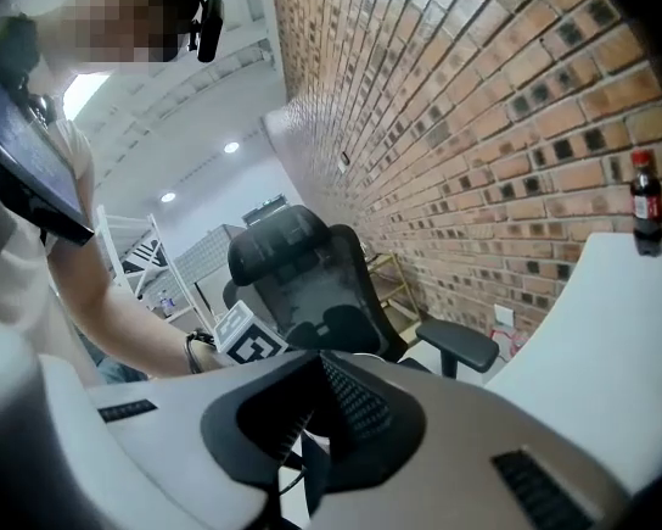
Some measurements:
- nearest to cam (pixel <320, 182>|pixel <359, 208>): pixel <359, 208>
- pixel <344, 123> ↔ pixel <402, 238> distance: 78.5 cm
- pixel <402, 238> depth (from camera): 112.0 cm
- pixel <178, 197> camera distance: 353.7 cm
